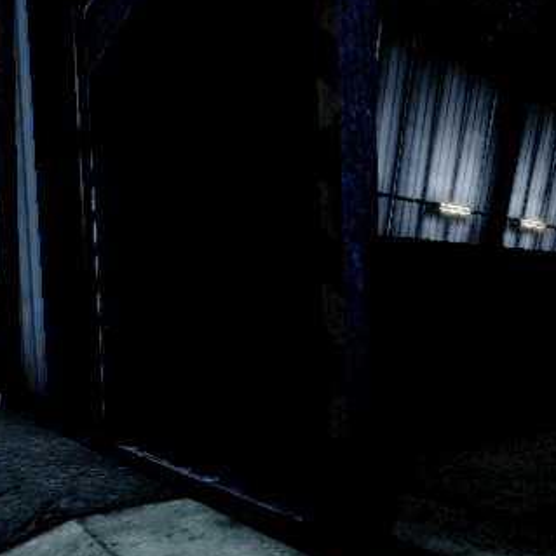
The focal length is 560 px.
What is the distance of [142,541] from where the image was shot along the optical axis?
3269mm

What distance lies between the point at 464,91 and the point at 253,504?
63.9 ft

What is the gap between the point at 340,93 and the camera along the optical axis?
310 cm

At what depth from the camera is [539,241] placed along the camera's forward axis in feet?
77.6

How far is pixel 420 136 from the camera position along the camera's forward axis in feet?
63.8

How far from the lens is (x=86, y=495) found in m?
4.44

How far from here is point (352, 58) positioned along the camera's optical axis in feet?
10.2

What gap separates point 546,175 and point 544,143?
1.23 metres

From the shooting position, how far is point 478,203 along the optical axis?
21260 mm

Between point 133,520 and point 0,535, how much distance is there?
1.02 metres

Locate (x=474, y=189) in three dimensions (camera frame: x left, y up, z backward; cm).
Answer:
(-739, 311, -2121)

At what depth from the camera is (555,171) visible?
23720 millimetres

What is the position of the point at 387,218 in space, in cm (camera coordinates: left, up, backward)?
(-374, 181, -1908)

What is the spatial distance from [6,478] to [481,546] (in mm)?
4582

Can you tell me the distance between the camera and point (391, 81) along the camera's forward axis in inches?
729

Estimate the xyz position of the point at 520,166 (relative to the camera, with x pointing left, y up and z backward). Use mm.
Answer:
(-9575, 4165, -22444)
